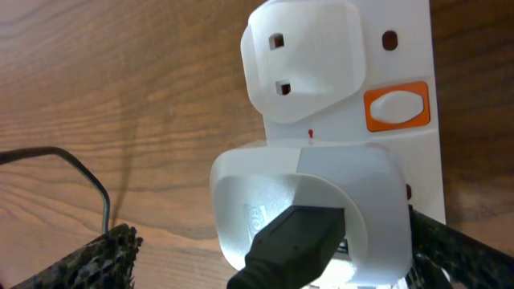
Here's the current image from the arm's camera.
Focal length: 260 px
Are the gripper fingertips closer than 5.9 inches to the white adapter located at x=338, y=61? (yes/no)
yes

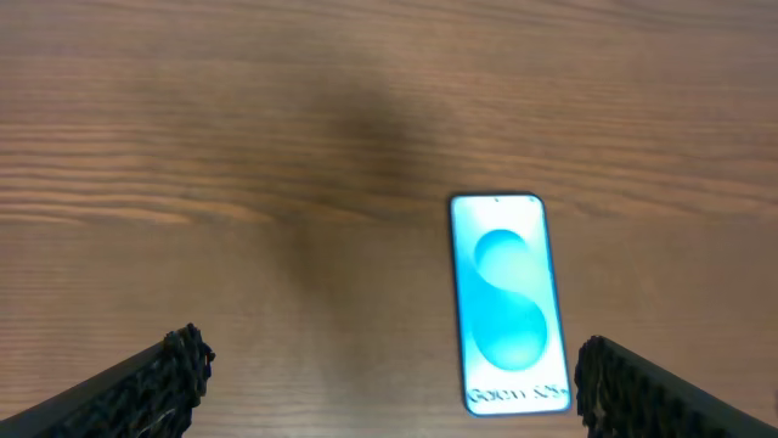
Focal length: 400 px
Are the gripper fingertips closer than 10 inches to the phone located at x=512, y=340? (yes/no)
yes

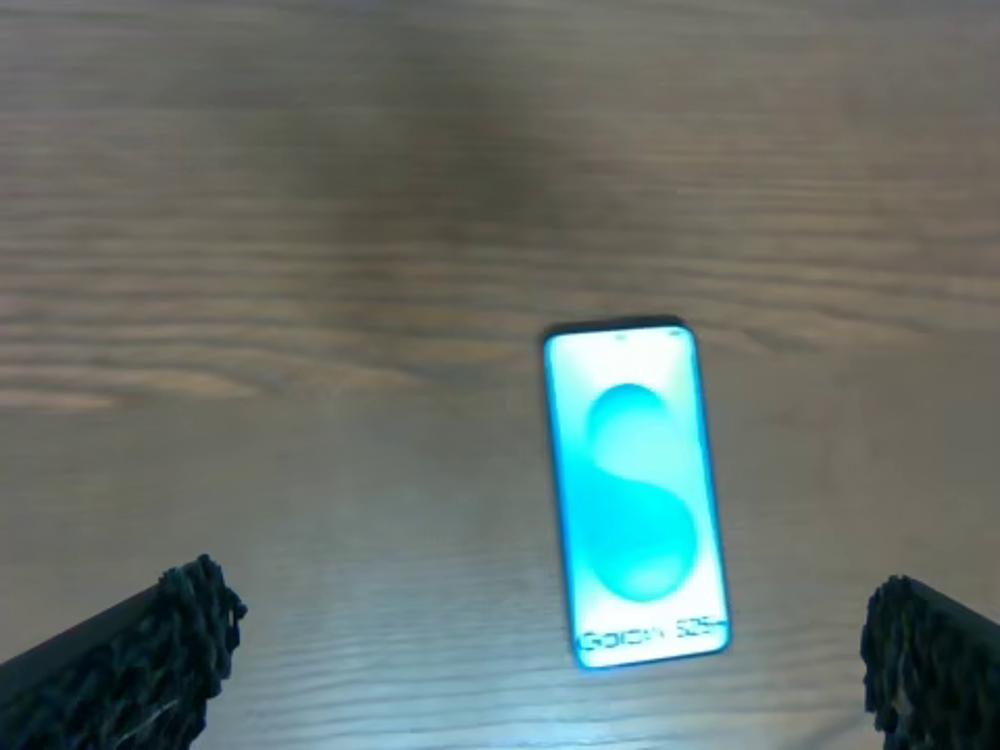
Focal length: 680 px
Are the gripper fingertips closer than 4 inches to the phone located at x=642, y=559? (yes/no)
no

